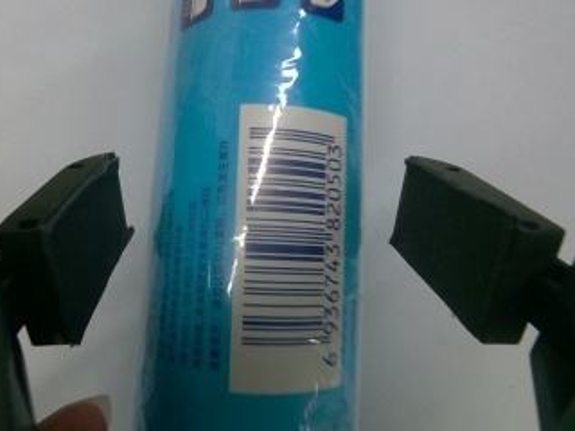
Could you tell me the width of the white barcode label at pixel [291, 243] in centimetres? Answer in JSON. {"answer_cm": 2.3}
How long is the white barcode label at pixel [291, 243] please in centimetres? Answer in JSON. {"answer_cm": 5.8}
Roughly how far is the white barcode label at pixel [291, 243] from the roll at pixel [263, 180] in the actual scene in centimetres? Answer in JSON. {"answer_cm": 1.4}
